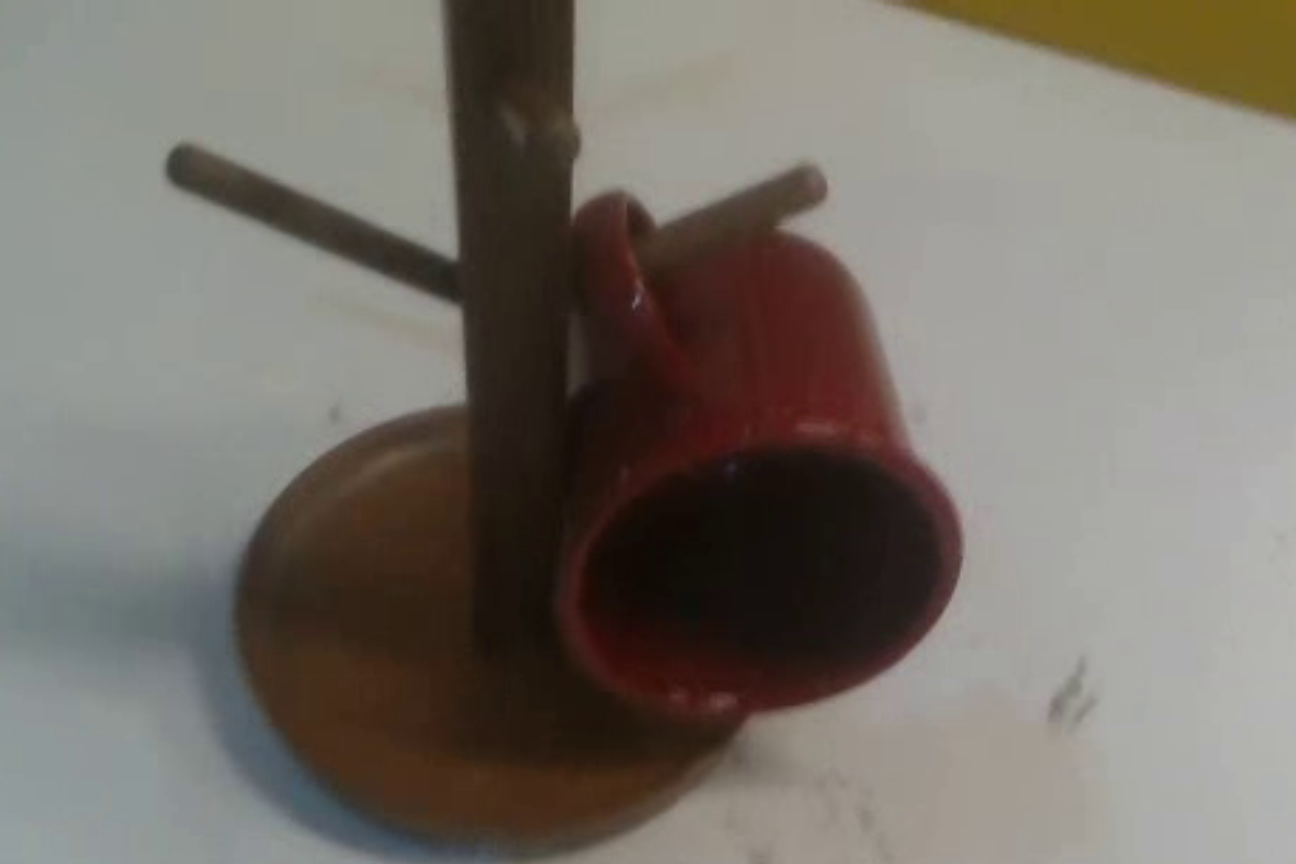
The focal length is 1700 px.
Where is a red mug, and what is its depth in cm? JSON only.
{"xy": [763, 543], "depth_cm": 48.6}
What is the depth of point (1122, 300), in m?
0.617
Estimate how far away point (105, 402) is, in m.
0.515
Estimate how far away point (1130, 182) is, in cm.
65.5
